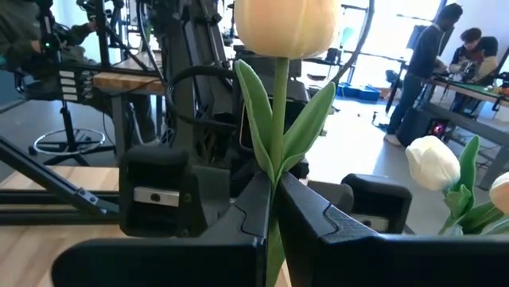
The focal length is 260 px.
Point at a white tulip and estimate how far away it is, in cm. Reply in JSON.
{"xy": [433, 163], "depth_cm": 19.7}
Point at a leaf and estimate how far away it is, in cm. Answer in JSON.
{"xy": [456, 199], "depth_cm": 21.3}
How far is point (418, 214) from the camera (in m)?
1.989
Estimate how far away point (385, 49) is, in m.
4.384
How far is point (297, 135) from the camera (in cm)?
10.7
